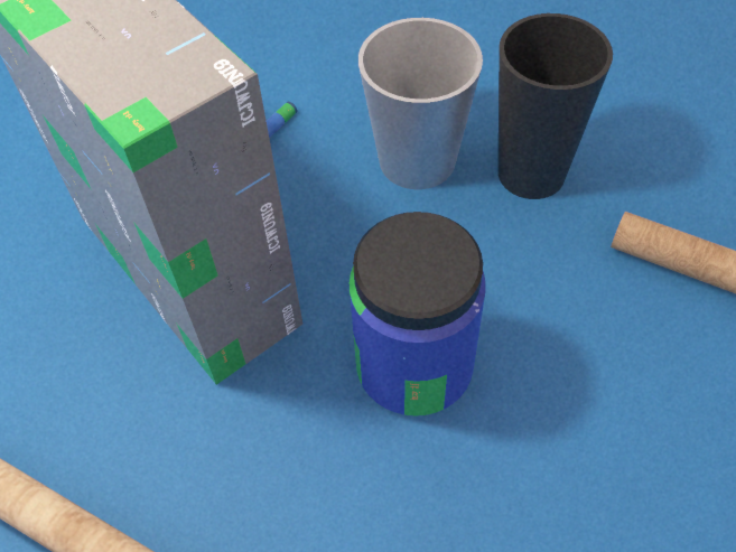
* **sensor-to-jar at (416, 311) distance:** 39.5 centimeters
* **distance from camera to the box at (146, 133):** 33.3 centimeters
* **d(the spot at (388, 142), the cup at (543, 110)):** 10.4 centimeters
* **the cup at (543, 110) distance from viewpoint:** 49.1 centimeters
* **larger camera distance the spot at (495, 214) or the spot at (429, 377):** The spot at (495, 214)
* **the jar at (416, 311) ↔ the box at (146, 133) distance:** 14.6 centimeters
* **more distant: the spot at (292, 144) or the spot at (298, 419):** The spot at (292, 144)
